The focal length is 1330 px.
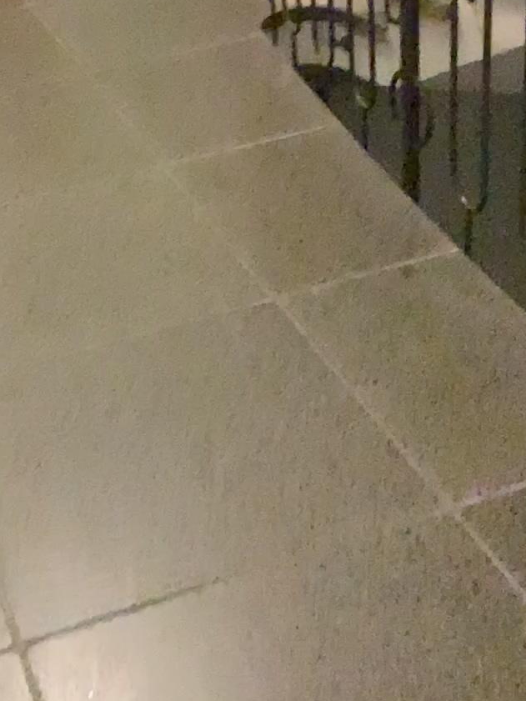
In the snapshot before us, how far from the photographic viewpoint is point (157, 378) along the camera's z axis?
8.02 feet

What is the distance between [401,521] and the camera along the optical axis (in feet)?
6.89

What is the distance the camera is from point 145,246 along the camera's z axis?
2.83m

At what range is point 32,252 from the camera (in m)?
2.83

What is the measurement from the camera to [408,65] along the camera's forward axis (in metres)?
2.74

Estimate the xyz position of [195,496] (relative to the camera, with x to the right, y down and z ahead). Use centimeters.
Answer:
(-11, 23, 217)

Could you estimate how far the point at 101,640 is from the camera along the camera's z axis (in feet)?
6.30

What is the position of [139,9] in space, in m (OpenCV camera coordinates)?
(-0.39, -1.08, 4.10)

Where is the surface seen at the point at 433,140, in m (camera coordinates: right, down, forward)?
(0.35, -0.44, 2.76)

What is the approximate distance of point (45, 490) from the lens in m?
2.20

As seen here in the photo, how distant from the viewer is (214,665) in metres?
1.88

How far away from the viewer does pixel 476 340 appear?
2.48m
